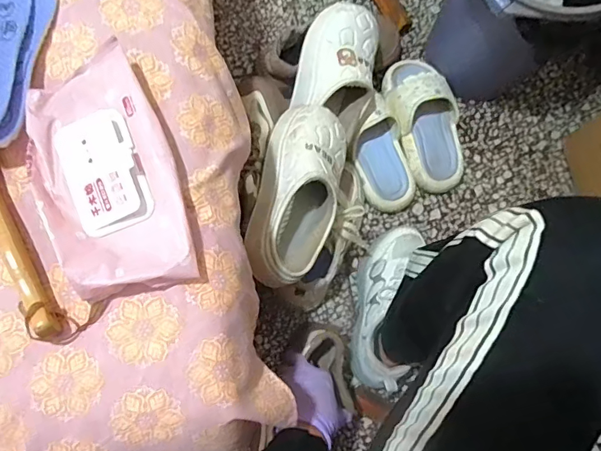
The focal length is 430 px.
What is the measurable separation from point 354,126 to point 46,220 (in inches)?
20.78

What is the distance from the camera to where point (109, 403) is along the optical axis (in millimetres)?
324

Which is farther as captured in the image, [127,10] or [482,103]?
[482,103]

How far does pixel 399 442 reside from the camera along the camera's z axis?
0.368 meters

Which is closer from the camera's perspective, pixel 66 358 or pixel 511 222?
pixel 66 358

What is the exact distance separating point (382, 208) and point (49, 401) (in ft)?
1.983

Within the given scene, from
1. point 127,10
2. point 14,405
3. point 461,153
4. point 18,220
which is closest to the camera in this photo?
point 14,405

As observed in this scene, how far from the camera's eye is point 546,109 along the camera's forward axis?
887 millimetres

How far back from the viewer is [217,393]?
339mm

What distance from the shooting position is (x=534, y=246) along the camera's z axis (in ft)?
1.151

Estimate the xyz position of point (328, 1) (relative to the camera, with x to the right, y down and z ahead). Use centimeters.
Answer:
(4.7, -43.8, 91.9)

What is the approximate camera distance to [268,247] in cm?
54.9

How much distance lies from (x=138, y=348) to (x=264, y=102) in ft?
1.374

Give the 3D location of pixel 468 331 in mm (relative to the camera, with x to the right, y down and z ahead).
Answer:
(133, 88, 363)

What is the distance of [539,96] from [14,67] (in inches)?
34.20

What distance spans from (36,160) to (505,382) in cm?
43.7

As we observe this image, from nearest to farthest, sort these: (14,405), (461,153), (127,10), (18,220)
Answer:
(14,405), (18,220), (127,10), (461,153)

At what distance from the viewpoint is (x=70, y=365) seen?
32.3 cm

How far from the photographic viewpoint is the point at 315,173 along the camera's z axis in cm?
56.3

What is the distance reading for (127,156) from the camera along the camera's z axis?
33.5cm

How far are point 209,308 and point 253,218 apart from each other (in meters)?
0.247

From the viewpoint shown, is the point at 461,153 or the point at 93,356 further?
the point at 461,153

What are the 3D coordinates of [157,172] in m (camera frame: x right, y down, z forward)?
(-0.118, -0.042, 0.347)
